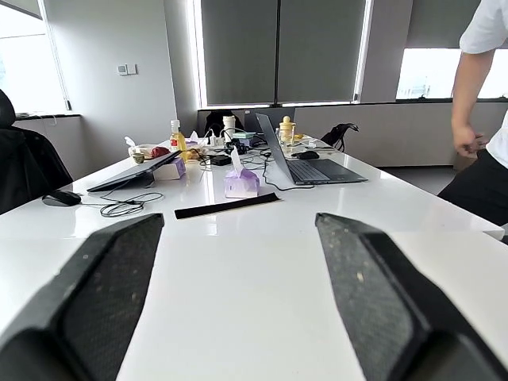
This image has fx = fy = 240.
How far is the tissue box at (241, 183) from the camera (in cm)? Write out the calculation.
True size: about 9.9 cm
Edges: (225, 183), (259, 183)
Size in the image = 259 - 225 = 34 px
Distance from the camera = focal length * true size / size in the image = 240 * 9.9 / 34 = 69.9 cm
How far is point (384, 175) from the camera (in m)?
0.843
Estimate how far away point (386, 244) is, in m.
0.068
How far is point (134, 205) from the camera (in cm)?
65.7
